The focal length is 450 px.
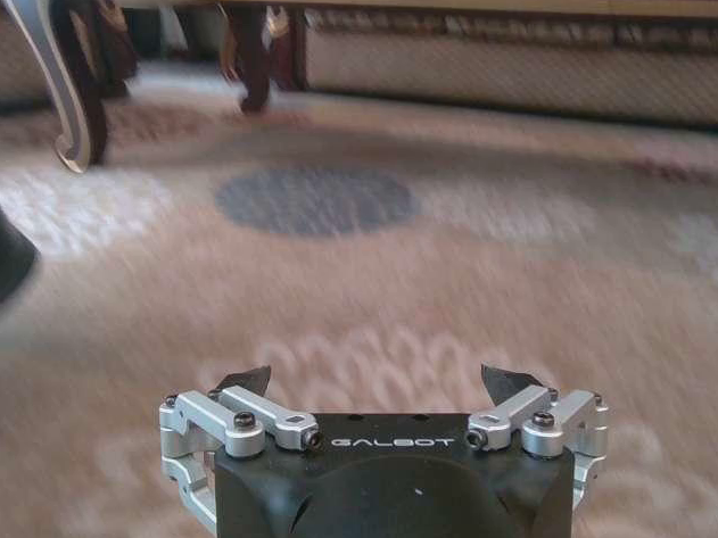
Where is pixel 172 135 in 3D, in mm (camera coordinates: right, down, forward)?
(-482, -345, 1148)

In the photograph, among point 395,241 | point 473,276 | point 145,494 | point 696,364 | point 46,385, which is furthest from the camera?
point 395,241

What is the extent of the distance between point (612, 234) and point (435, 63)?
1.187 metres

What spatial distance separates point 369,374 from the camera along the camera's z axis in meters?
0.412

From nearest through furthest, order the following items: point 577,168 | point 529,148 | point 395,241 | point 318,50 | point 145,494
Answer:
1. point 145,494
2. point 395,241
3. point 577,168
4. point 529,148
5. point 318,50

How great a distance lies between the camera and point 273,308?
1.626ft

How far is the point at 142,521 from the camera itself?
0.915ft

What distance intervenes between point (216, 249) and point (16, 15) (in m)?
0.600

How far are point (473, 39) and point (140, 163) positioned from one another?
1255 mm

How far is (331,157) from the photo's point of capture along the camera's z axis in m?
1.060

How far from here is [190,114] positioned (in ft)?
4.632

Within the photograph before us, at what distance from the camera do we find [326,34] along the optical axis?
1759 millimetres

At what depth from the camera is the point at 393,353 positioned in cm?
44.1

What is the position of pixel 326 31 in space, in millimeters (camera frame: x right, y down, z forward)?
(-130, -938, 1756)

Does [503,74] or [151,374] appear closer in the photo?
[151,374]

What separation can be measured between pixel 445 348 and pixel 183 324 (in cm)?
27.0

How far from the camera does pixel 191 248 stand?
1.999 feet

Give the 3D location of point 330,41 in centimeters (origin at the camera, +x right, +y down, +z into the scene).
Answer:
(-11.2, -90.1, 176.2)

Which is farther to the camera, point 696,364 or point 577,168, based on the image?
point 577,168

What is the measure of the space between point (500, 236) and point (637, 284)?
202 mm

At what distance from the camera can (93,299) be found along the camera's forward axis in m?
0.490

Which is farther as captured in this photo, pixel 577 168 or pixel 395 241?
pixel 577 168

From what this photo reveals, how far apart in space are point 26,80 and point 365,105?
1.101 meters
